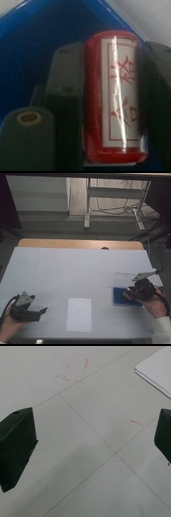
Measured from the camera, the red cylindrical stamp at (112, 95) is 8.7 cm away.
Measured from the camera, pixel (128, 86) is 8.8 cm away.
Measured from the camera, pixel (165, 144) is 7.9 cm away.
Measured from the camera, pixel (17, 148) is 6.2 cm away.
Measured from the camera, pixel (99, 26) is 15.4 cm away.
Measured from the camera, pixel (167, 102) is 7.7 cm away.
